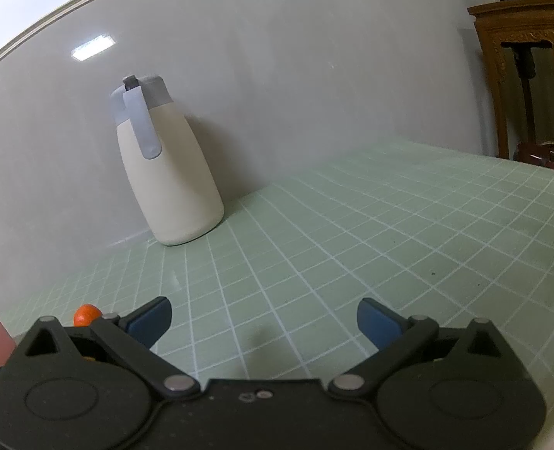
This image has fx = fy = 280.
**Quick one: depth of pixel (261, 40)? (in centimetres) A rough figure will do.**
48

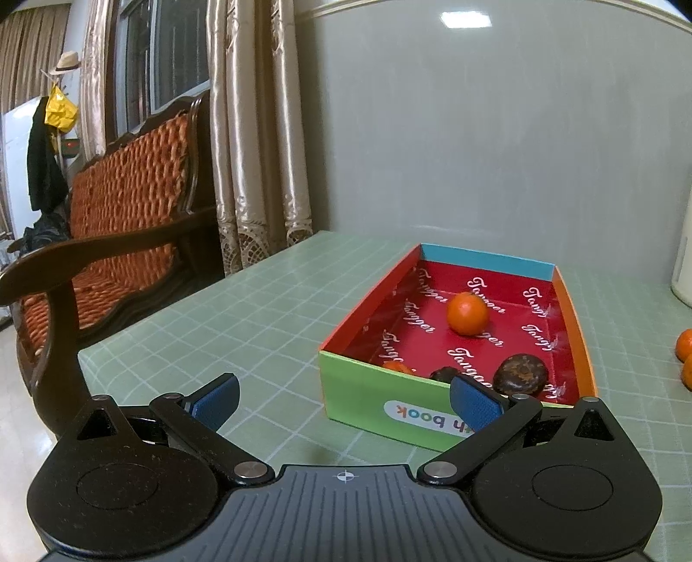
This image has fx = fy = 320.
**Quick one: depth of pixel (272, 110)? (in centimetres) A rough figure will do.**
60

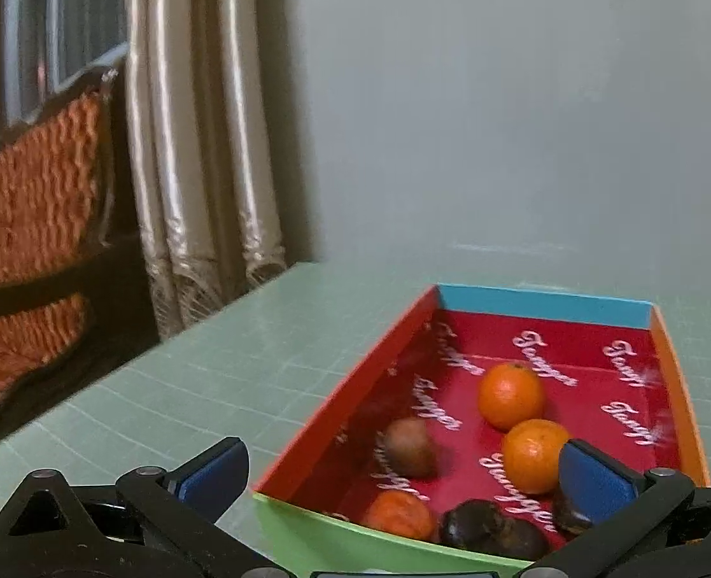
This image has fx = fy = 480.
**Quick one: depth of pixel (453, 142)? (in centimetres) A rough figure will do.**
57

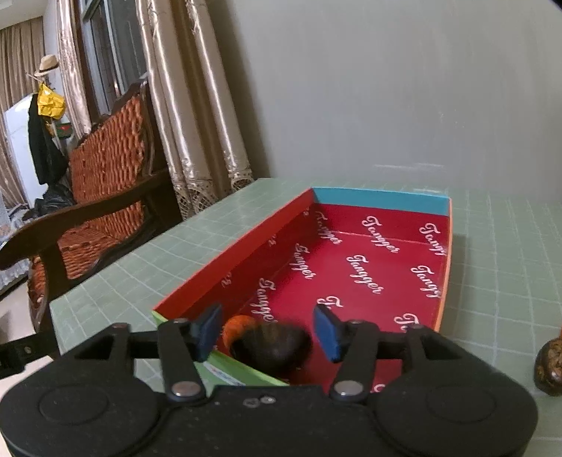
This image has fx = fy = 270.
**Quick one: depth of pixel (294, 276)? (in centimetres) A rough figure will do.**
27

